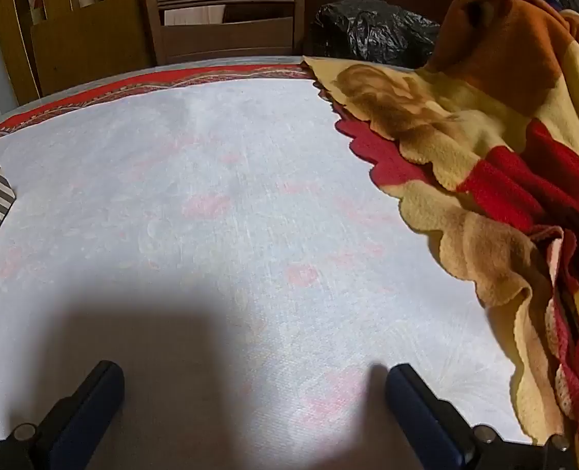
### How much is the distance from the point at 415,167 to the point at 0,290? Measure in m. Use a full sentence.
The real-world distance between the point at 415,167 and the point at 0,290 is approximately 0.282 m.

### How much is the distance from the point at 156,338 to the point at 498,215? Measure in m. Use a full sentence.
The real-world distance between the point at 156,338 and the point at 498,215 is approximately 0.204 m.

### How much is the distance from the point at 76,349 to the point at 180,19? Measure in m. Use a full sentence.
The real-world distance between the point at 76,349 and the point at 180,19 is approximately 0.781 m.

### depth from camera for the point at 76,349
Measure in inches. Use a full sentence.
The point at 76,349 has a depth from the camera of 4.1 in.

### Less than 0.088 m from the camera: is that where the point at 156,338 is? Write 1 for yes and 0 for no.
0

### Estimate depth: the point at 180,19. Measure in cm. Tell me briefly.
The depth of the point at 180,19 is 60.0 cm.

